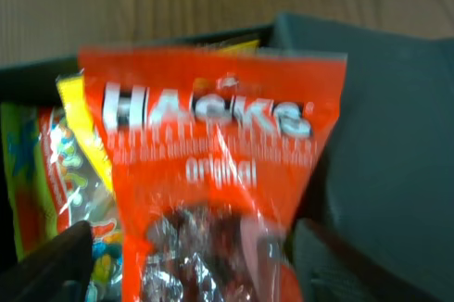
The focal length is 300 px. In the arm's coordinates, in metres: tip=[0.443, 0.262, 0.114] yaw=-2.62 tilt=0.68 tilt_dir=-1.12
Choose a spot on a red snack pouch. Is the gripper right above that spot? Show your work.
Red snack pouch: at (214, 121)
Where the gripper would land: (180, 225)
Gap right in the image: about 0.010 m
Gap up in the image: about 0.044 m
Image right, in the arm's axes = (cos(yaw), sin(yaw)) = (cos(-2.62), sin(-2.62)) = (-0.867, -0.498)
Image up, in the arm's axes = (-sin(yaw), cos(yaw)) = (0.498, -0.867)
Move = gap right * image right + gap up * image up = 0.010 * (-0.867, -0.498) + 0.044 * (0.498, -0.867) = (0.013, -0.043) m
Target = tip + move = (0.443, 0.262) + (0.013, -0.043) = (0.456, 0.219) m
Length of the move = sqrt(0.013^2 + (-0.043)^2) = 0.045 m
Lined up (within 0.02 m)? 0.045 >= 0.02, so no
